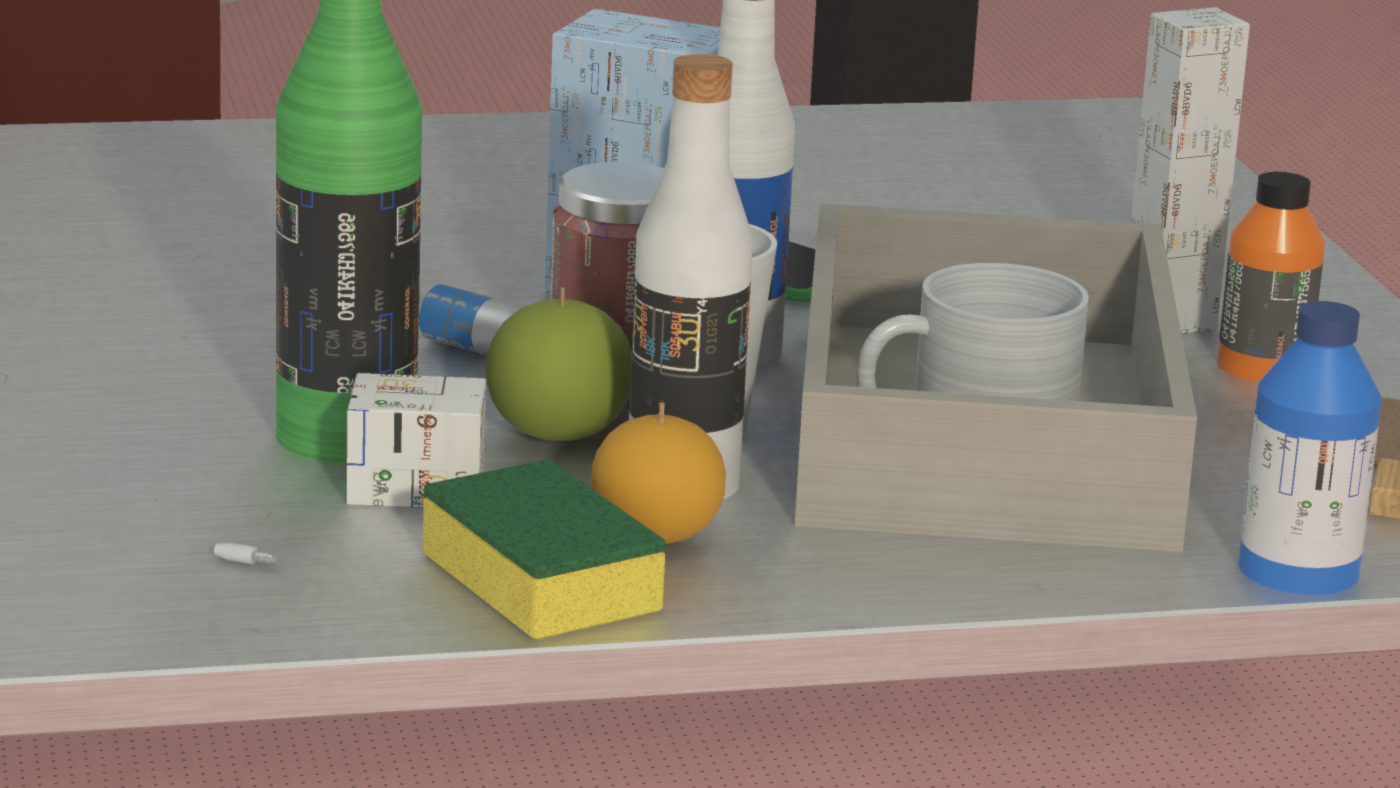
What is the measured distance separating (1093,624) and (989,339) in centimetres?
18.8

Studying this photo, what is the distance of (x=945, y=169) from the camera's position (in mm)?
2381

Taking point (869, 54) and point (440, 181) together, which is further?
point (869, 54)

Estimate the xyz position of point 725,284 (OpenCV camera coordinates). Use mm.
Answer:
(13, -56, 1798)

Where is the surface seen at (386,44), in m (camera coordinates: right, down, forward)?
(-0.161, -0.180, 1.812)

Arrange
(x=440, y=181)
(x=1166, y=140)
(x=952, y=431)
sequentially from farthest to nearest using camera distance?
(x=440, y=181)
(x=1166, y=140)
(x=952, y=431)

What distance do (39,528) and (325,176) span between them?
231 millimetres

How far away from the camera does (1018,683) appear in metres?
3.028

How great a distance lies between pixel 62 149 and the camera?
2335 mm

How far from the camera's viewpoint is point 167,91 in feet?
10.745

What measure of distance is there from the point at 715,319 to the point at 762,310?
0.099 meters

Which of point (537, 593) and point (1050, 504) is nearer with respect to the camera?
point (537, 593)

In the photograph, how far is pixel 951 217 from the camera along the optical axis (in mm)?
2056

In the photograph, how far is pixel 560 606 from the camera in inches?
66.10

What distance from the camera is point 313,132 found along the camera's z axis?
180.4 cm

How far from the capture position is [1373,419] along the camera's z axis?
1747mm

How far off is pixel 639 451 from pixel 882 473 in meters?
0.133
